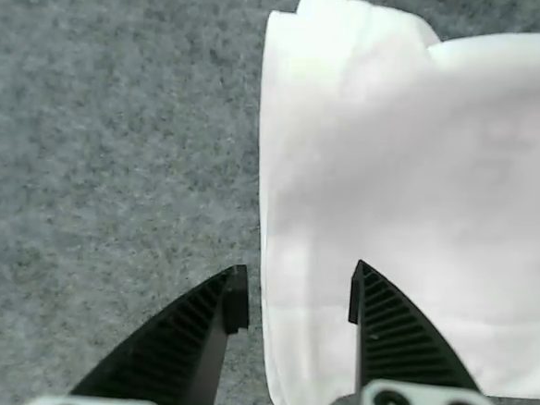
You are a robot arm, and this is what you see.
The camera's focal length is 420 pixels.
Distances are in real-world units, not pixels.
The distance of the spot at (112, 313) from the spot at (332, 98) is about twelve centimetres.
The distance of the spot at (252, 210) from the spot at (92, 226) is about six centimetres.
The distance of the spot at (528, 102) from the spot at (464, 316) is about nine centimetres.
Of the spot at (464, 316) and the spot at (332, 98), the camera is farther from the spot at (464, 316).
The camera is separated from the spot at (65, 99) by thirteen centimetres.
